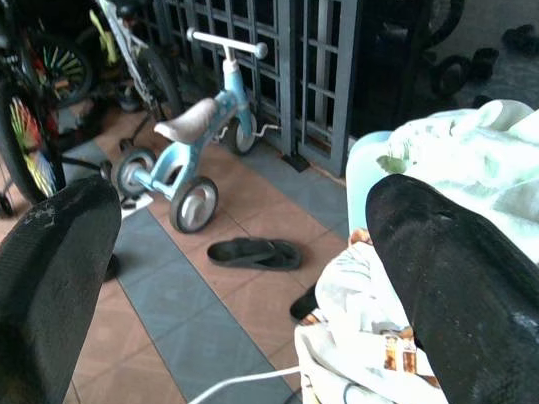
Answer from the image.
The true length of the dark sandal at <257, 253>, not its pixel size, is 25.2 cm.
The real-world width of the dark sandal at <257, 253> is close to 8.0 cm.
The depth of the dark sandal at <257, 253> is 107.3 cm.
